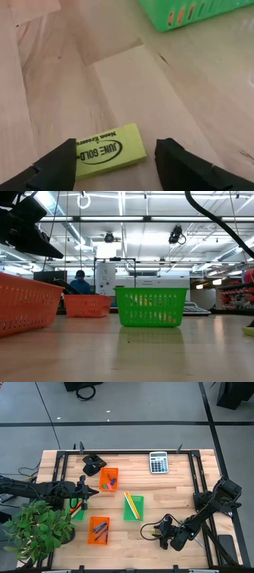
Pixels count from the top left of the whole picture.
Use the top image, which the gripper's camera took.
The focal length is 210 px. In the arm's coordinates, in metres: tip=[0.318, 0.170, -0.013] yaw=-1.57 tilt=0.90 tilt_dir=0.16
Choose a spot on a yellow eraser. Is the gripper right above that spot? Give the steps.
Yellow eraser: at (110, 152)
Going straight down, the gripper lands at: (121, 148)
Gap right in the picture: about -0.006 m
Gap up in the picture: about -0.002 m
Picture right, in the arm's axes = (cos(yaw), sin(yaw)) = (cos(-1.57), sin(-1.57)) = (0.001, -1.000)
Picture up, in the arm's axes = (-sin(yaw), cos(yaw)) = (1.000, 0.001)
Move = gap right * picture right + gap up * picture up = -0.006 * (0.001, -1.000) + (-0.002) * (1.000, 0.001) = (-0.002, 0.006) m
New position = tip + move = (0.318, 0.170) + (-0.002, 0.006) = (0.316, 0.176) m
Length of the move = sqrt((-0.002)^2 + 0.006^2) = 0.006 m
Lined up (within 0.02 m)? 0.006 < 0.02, so yes
